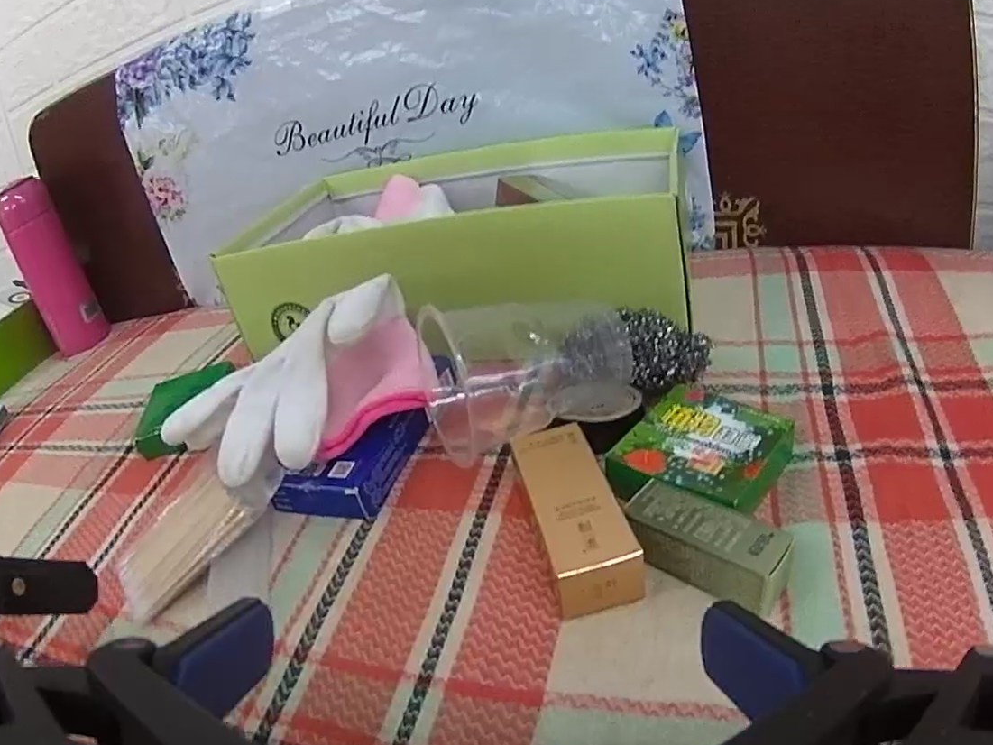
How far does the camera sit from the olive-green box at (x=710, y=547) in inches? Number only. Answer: 8.5
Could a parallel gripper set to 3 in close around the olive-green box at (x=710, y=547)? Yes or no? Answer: yes
